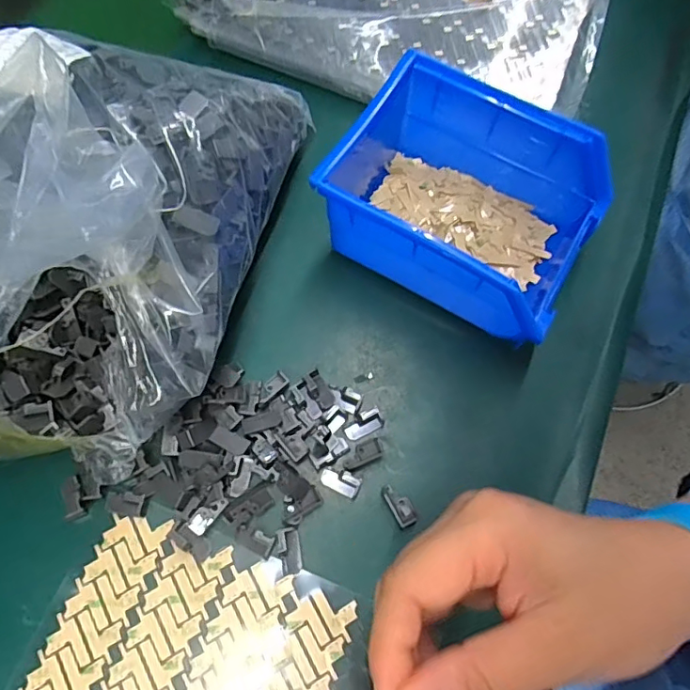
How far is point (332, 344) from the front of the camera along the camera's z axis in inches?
12.07

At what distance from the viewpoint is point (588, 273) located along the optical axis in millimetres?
327

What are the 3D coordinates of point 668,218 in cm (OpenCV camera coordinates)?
(33.5, -13.1, 54.3)

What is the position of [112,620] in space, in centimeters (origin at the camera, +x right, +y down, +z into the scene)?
(-11.2, 13.2, 25.2)

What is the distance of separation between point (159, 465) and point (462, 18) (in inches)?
14.34

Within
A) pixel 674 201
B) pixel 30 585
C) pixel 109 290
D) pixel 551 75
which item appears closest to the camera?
pixel 109 290

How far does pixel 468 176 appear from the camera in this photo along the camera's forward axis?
0.333 m

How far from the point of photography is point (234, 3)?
0.367m

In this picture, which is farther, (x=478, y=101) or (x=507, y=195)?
(x=507, y=195)

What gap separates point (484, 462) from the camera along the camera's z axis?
282 mm

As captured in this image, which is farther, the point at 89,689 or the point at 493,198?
the point at 493,198

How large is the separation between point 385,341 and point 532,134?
13.9 centimetres

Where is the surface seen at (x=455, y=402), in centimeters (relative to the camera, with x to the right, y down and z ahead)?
(6.2, 3.3, 29.5)

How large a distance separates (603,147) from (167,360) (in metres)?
0.245

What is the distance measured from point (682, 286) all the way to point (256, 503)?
0.522m

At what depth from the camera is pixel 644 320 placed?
2.068ft

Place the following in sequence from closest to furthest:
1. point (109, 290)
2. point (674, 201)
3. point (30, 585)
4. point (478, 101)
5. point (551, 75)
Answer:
point (109, 290) < point (30, 585) < point (478, 101) < point (551, 75) < point (674, 201)

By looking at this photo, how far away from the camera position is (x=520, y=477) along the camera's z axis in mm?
278

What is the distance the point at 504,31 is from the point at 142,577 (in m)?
0.417

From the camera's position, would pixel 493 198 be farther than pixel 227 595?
Yes

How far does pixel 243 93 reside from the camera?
0.293 metres

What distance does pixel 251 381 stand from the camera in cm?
29.6

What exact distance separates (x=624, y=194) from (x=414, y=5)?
0.203 metres
